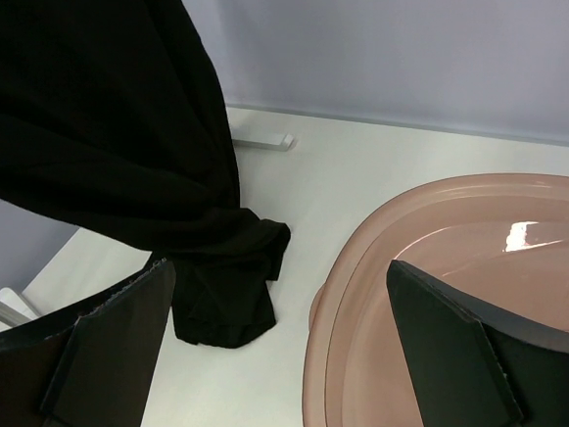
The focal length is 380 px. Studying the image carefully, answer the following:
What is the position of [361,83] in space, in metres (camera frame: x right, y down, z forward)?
(0.143, -0.240, 0.713)

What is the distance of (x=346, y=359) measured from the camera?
432 mm

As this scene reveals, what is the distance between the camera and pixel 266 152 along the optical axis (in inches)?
31.05

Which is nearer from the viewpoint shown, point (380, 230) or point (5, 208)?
point (380, 230)

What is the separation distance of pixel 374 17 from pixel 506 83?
225 millimetres

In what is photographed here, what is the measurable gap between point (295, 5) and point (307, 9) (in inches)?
0.92

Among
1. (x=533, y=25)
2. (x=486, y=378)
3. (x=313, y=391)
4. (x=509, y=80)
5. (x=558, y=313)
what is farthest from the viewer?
(x=509, y=80)

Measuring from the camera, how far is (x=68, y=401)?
0.251ft

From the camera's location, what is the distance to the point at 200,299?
56.1cm

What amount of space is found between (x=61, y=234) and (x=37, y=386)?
2.960 feet

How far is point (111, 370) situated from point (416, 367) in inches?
3.45

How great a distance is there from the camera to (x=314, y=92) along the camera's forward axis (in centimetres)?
79.3

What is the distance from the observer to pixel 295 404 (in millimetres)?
471

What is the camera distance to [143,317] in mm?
117

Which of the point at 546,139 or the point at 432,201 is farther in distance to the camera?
the point at 546,139

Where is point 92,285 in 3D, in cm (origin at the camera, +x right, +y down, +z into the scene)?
(-36.0, 13.5, 71.1)

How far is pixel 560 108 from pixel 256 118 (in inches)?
22.46

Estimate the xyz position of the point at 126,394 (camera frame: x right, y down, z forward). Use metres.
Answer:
(-0.044, 0.050, 0.104)

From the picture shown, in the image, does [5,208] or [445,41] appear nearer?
[445,41]

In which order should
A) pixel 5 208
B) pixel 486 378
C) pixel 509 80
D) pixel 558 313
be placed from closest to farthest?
pixel 486 378 < pixel 558 313 < pixel 509 80 < pixel 5 208

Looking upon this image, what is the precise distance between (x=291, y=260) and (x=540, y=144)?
0.431m

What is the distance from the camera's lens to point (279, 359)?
51.3 cm

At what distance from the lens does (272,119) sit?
854 millimetres
